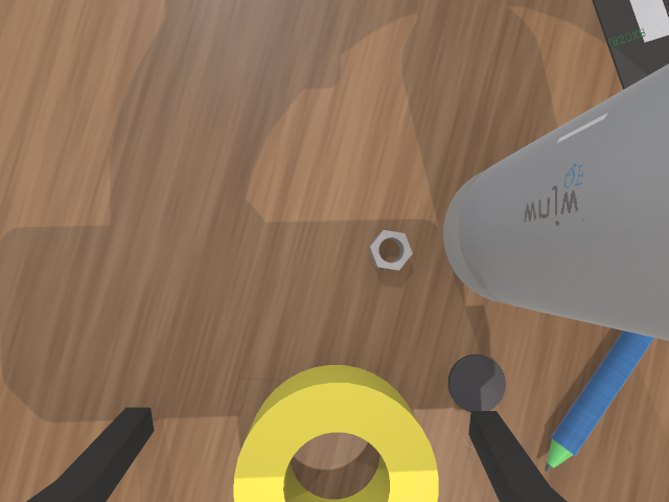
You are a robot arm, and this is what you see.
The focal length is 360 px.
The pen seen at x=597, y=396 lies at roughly 12.3 centimeters from the camera.
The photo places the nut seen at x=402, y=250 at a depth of 12.5 centimeters.
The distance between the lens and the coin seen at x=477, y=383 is 12.7 centimeters.
